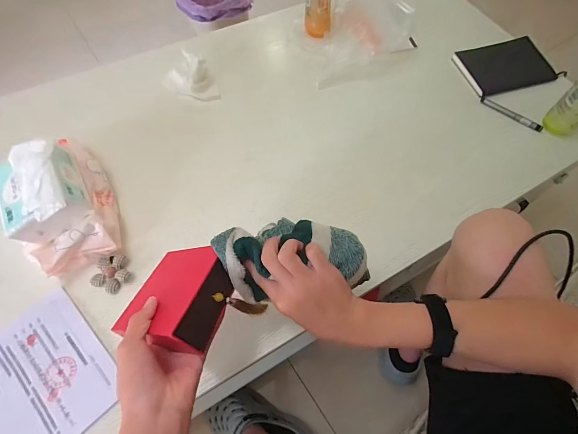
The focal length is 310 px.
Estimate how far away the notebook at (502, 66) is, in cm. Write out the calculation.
Edges: (476, 93), (566, 73)
Real size ≈ 21.4 cm
Size in the image = sqrt((566 - 476)^2 + (93 - 73)^2) = 92 px
Distance from the camera = focal length * real size / size in the image = 310 * 21.4 / 92 = 72.1 cm
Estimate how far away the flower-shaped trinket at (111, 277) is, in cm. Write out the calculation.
Edges: (90, 278), (132, 278)
Real size ≈ 6.9 cm
Size in the image = 132 - 90 = 42 px
Distance from the camera = focal length * real size / size in the image = 310 * 6.9 / 42 = 50.9 cm
